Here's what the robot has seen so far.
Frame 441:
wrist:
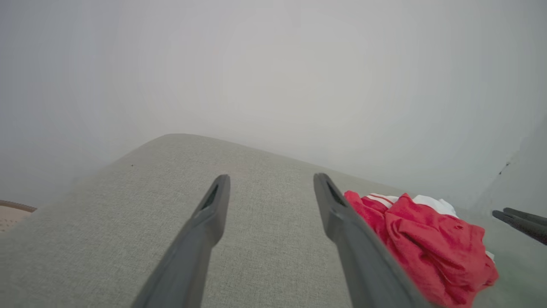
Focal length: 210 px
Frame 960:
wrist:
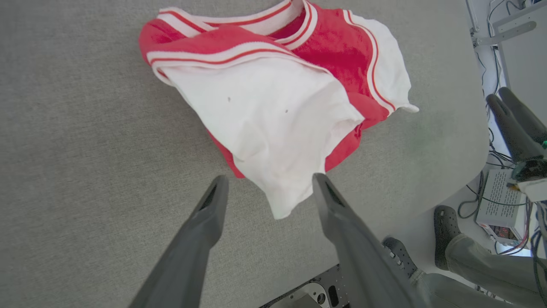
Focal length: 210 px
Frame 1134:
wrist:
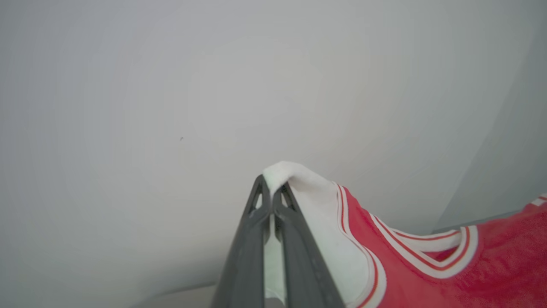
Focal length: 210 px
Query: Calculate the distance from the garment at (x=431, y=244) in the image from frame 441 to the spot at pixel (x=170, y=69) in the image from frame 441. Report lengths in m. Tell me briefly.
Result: Close to 0.728 m.
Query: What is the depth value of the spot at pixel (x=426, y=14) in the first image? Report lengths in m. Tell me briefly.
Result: Maybe 0.509 m.
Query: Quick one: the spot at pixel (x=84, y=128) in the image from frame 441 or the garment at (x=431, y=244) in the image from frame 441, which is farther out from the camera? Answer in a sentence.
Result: I think the spot at pixel (x=84, y=128) in the image from frame 441.
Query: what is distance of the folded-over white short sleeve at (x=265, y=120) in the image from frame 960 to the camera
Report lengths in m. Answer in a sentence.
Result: It's 0.149 m away.
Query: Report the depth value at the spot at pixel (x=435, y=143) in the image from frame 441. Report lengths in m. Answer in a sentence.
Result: The spot at pixel (x=435, y=143) in the image from frame 441 sits about 0.647 m away.
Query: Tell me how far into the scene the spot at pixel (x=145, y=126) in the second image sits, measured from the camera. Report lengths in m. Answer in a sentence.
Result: It's roughly 0.188 m from the lens.
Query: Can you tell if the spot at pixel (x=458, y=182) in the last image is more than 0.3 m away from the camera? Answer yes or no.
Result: Yes.
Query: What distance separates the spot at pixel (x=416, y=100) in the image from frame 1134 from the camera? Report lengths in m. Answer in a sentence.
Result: It's roughly 0.456 m from the lens.
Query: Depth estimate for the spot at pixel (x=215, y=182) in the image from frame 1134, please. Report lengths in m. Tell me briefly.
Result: About 0.467 m.
